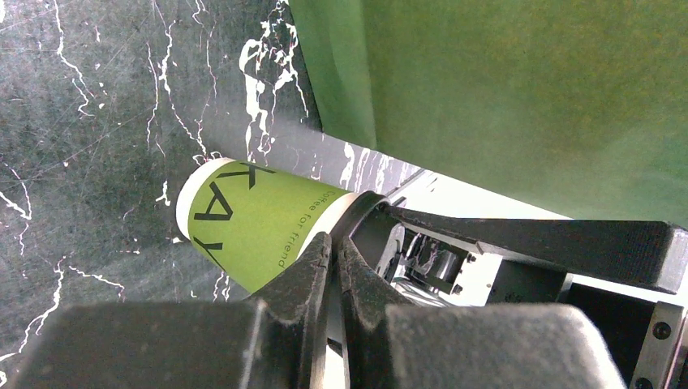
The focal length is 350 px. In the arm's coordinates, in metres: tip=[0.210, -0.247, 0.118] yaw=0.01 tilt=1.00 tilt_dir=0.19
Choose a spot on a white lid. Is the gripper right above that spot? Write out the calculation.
White lid: pixel (204, 172)
Where the gripper would land: (169, 158)
Offset right in the picture ≈ 0.014 m
Offset up in the picture ≈ -0.015 m
Picture right, in the arm's axes = (cos(yaw), sin(yaw)) = (cos(0.01), sin(0.01)) = (1.000, 0.010)
Picture up, in the arm's axes = (-sin(yaw), cos(yaw)) = (-0.010, 1.000)
Move = offset right * picture right + offset up * picture up = 0.014 * (1.000, 0.010) + (-0.015) * (-0.010, 1.000) = (0.014, -0.015) m
Goal = tip + move = (0.210, -0.247) + (0.014, -0.015) = (0.224, -0.262) m
Length of the move = sqrt(0.014^2 + (-0.015)^2) = 0.021 m
Lined up (within 0.02 m)? 0.021 >= 0.02, so no
